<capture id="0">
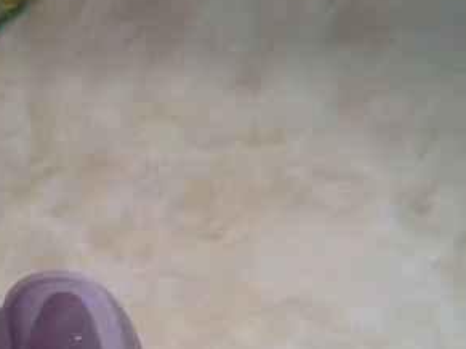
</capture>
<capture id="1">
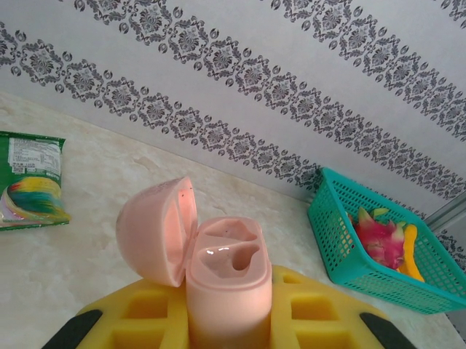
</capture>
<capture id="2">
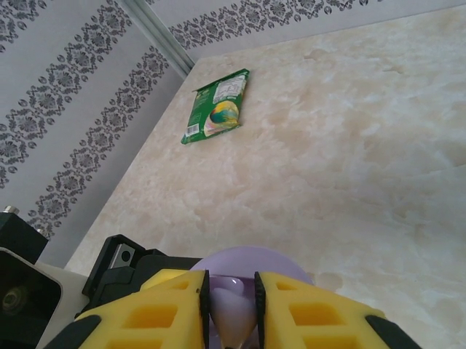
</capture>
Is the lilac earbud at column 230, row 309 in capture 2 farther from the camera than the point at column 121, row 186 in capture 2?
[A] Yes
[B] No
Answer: B
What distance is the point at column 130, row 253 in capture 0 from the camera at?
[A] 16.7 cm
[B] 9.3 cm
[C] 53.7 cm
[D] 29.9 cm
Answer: D
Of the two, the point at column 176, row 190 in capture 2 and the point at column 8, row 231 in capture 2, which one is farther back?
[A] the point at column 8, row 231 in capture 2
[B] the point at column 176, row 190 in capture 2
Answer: B
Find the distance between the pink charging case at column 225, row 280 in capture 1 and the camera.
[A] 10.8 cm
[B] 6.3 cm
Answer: B
